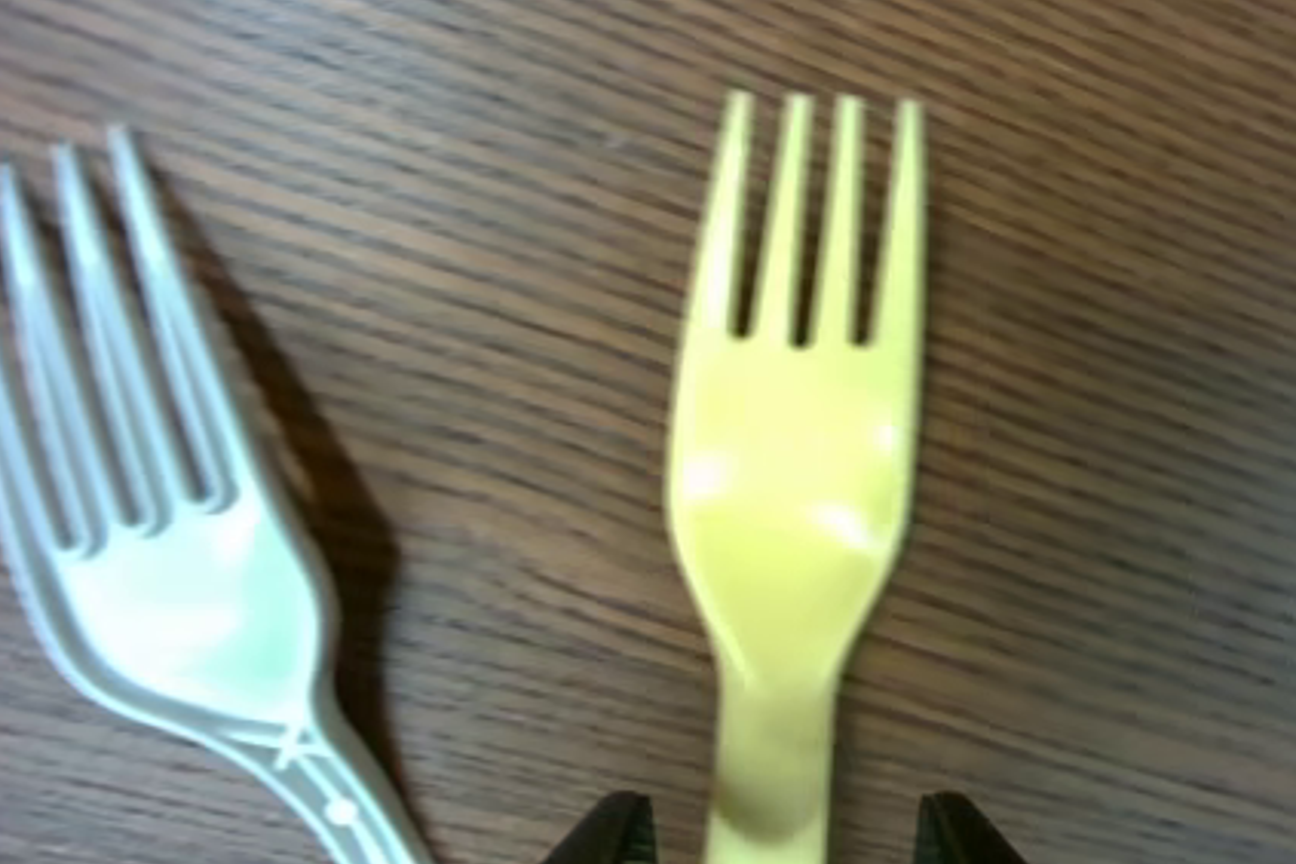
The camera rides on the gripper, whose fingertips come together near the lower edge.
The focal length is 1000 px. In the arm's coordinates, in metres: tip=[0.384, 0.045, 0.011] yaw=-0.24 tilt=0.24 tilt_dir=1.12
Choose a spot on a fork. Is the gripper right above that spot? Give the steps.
Fork: pixel (170, 577)
Where the gripper would land: (779, 760)
Gap right in the image ≈ -0.061 m
Gap up in the image ≈ 0.023 m
Image right, in the arm's axes = (cos(yaw), sin(yaw)) = (cos(-0.24), sin(-0.24)) = (0.971, -0.238)
Image up, in the arm's axes = (-sin(yaw), cos(yaw)) = (0.238, 0.971)
Move = gap right · image right + gap up · image up = -0.061 · (0.971, -0.238) + 0.023 · (0.238, 0.971) = (-0.054, 0.037) m
Target = tip + move = (0.384, 0.045) + (-0.054, 0.037) = (0.330, 0.082) m
Distance to move = √((-0.054)² + 0.037²) = 0.065 m
Lined up (within 0.02 m)? 0.065 ≥ 0.02, so no
